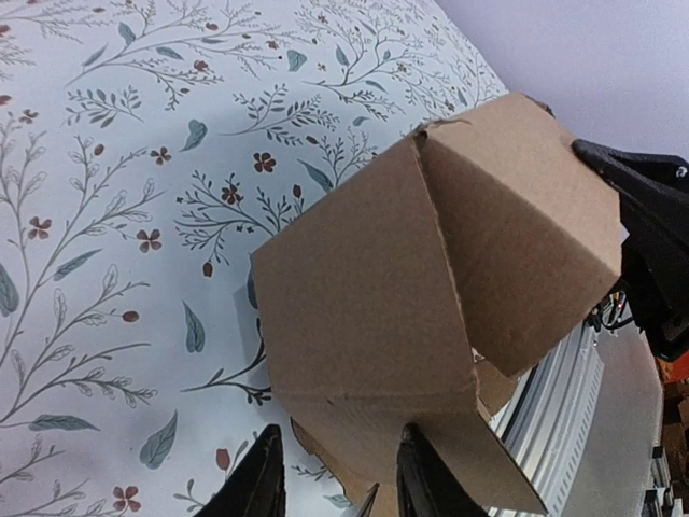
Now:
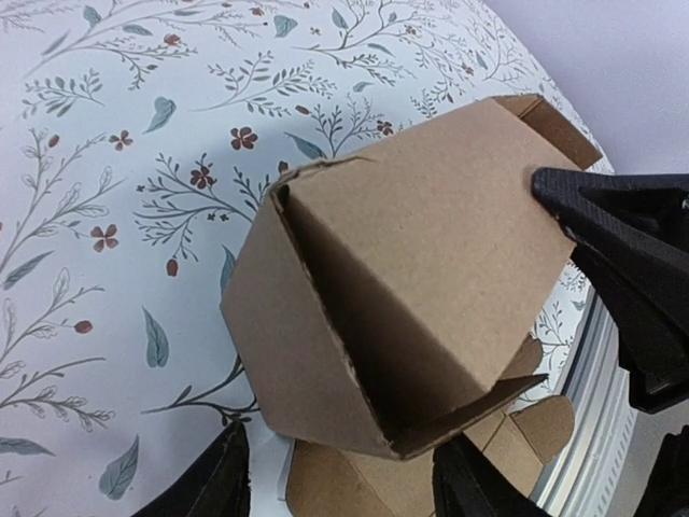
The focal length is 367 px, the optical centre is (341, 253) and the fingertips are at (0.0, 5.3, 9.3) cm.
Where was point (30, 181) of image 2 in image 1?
[78, 184]
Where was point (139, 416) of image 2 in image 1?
[178, 394]
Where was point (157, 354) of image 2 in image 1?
[195, 342]
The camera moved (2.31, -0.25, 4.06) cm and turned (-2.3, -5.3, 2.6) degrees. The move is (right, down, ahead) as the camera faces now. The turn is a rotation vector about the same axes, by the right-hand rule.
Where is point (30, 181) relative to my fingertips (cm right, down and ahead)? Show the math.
Match in image 1: (78, 184)
Lens distortion: too large to triangulate
Estimated depth ~ 13.4 cm
Right of the camera ~ -15.3 cm
Down from the camera ~ -3.5 cm
Offset = (right, down, depth) - fingertips = (-15.3, -3.5, 13.4) - (0.0, 5.3, 9.3) = (-15.3, -8.8, 4.1) cm
Between the fingers? no
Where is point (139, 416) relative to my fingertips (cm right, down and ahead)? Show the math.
Match in image 1: (178, 394)
Lens distortion: too large to triangulate
Estimated depth ~ 12.8 cm
Right of the camera ~ -8.5 cm
Down from the camera ~ 6.8 cm
Offset = (right, down, depth) - fingertips = (-8.5, 6.8, 12.8) - (0.0, 5.3, 9.3) = (-8.5, 1.5, 3.5) cm
Between the fingers? no
